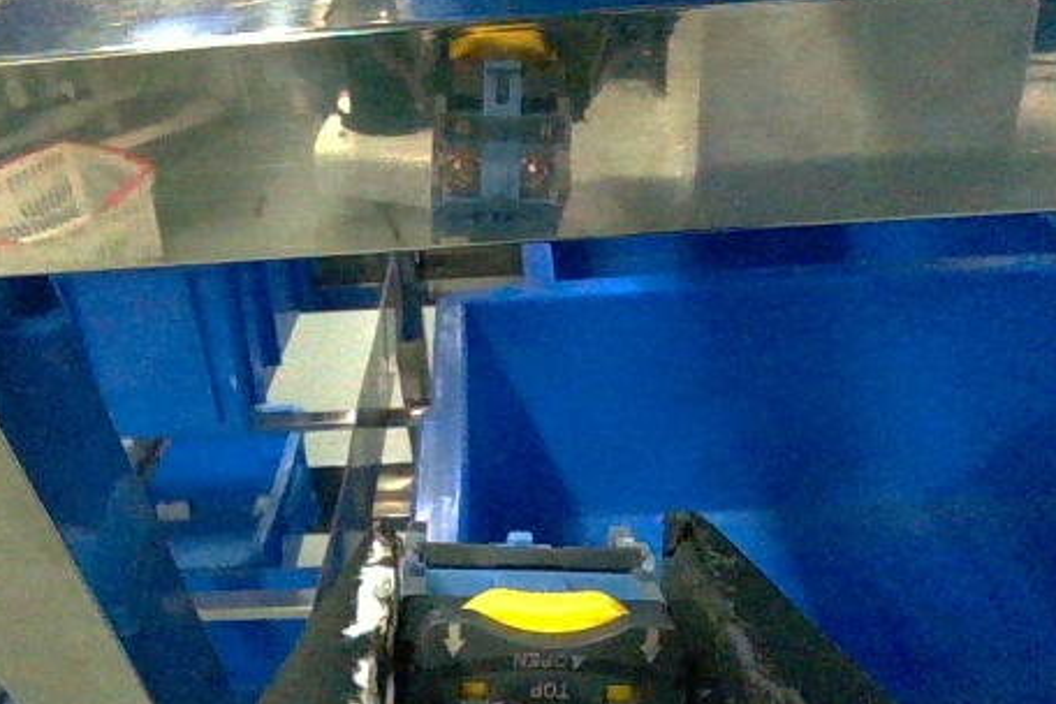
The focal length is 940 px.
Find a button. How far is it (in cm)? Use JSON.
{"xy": [545, 607], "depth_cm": 8.9}
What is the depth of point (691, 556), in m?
0.09
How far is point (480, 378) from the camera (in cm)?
55.0
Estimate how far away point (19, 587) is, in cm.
20.9
